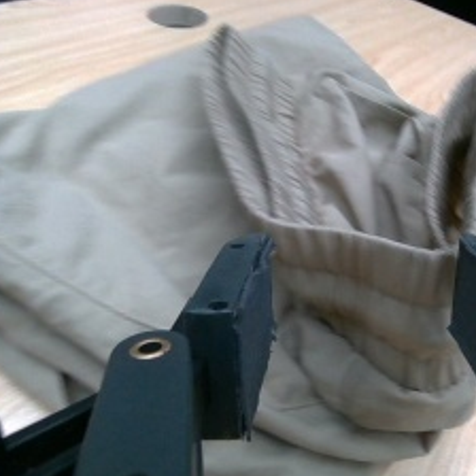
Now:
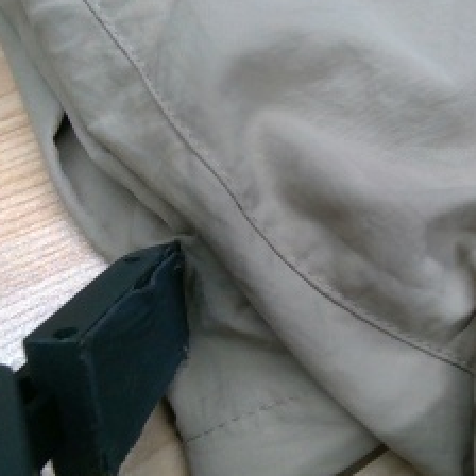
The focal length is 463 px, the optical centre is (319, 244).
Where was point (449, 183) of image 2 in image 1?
hidden
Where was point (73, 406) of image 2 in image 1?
on the gripper
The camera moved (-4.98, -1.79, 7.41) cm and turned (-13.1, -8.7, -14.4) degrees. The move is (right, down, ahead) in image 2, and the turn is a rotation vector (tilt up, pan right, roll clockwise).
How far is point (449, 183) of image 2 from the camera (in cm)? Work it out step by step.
In image 1: hidden, so can't triangulate
Depth ≈ 11.0 cm
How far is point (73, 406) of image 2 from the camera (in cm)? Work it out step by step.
In image 1: it moves with the camera, so can't triangulate
Depth ≈ 6.1 cm
